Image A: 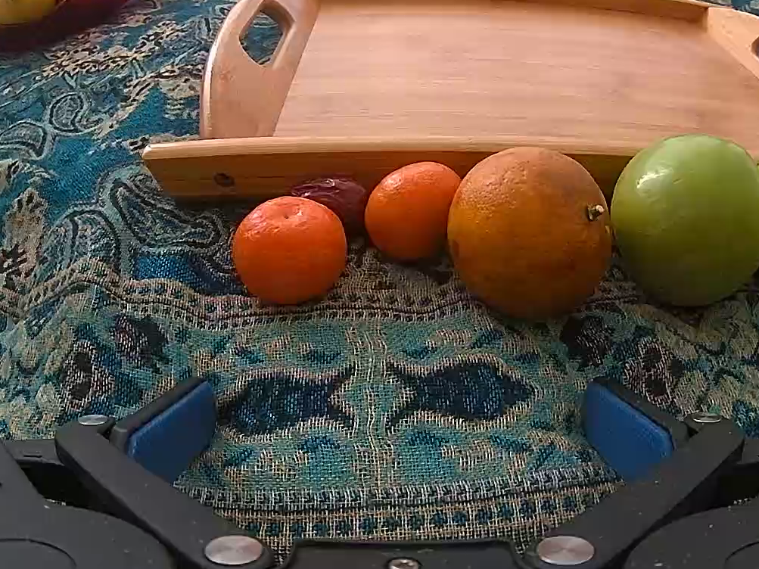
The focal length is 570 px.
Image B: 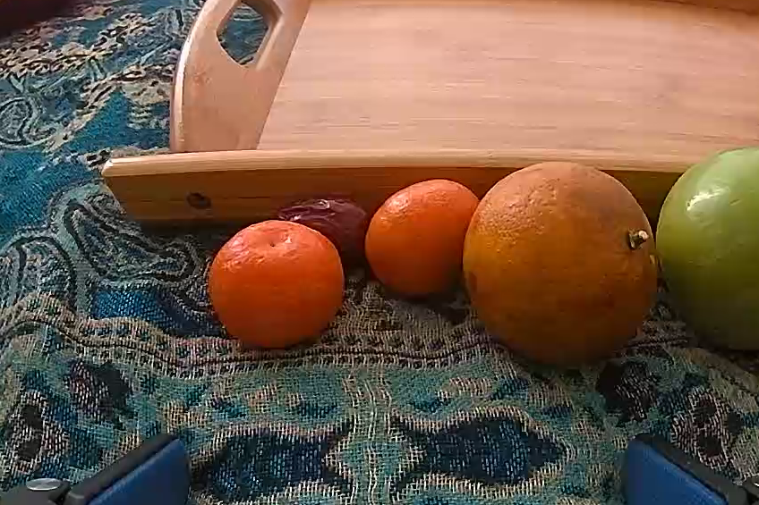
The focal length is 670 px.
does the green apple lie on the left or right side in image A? Right.
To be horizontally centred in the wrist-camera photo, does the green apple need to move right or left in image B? Left.
